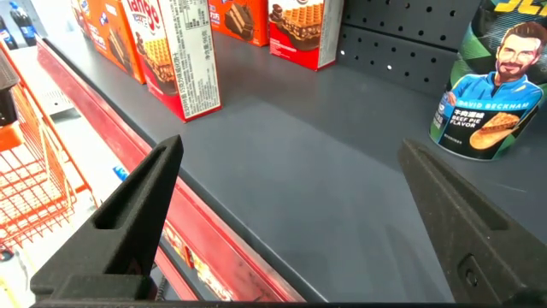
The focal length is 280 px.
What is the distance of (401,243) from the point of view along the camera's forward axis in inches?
7.87

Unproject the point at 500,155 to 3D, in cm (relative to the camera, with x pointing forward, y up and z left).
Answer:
(26.8, -0.2, -21.9)

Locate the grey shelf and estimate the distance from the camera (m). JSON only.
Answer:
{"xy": [316, 179], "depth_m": 0.244}

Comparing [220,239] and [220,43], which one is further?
[220,43]

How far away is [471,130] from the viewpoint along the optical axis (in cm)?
25.8

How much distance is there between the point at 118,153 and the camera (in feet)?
1.051

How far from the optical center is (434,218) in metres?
0.098

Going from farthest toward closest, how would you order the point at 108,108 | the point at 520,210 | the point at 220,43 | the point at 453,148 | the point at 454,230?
the point at 220,43 > the point at 108,108 > the point at 453,148 > the point at 520,210 > the point at 454,230

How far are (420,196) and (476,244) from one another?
31 mm

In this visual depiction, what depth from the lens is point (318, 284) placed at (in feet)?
0.577

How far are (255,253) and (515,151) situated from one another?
28.0 cm

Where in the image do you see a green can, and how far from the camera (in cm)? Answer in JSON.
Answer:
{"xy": [490, 85], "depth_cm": 23.2}

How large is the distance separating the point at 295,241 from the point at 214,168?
99 millimetres

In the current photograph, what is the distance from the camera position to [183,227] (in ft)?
0.785

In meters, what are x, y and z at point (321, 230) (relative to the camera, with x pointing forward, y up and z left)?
(0.206, -0.057, -0.036)

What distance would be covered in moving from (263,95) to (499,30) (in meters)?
0.230

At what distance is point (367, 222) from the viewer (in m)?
0.213

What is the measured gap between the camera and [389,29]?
0.356 meters

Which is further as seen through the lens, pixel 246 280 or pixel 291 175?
pixel 291 175
